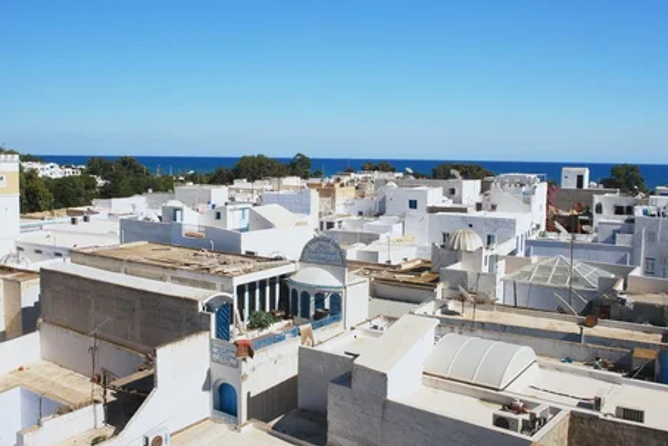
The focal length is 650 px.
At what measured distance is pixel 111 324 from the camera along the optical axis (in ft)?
73.3

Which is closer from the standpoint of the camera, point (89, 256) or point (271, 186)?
point (89, 256)

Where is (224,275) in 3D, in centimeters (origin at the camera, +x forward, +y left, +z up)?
(2097, 355, -171)

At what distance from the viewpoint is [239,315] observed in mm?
20680

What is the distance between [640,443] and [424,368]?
465 cm

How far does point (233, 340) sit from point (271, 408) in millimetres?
2310

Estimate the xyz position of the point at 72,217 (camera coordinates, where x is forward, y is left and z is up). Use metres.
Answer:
(47.67, 19.28, 0.44)

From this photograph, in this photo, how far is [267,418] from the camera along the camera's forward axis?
59.3 ft

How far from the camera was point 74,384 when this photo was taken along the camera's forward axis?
21766 mm

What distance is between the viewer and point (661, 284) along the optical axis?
23.1 m

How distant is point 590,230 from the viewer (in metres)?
45.6

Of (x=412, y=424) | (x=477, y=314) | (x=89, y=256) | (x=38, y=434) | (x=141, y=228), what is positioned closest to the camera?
(x=412, y=424)

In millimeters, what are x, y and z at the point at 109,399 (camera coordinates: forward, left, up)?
(19819, 6834, -5374)

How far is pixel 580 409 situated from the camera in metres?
13.0

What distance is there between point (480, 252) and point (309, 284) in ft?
22.1

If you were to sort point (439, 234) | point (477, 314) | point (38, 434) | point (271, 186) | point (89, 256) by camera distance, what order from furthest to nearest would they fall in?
point (271, 186) → point (439, 234) → point (89, 256) → point (477, 314) → point (38, 434)

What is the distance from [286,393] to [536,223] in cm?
2979

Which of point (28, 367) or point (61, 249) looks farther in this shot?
point (61, 249)

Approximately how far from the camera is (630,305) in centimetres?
2054

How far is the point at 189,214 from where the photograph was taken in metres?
35.5

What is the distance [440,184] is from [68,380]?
4214 centimetres

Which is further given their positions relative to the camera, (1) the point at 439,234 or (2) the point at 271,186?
(2) the point at 271,186

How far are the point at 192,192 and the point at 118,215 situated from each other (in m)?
7.25
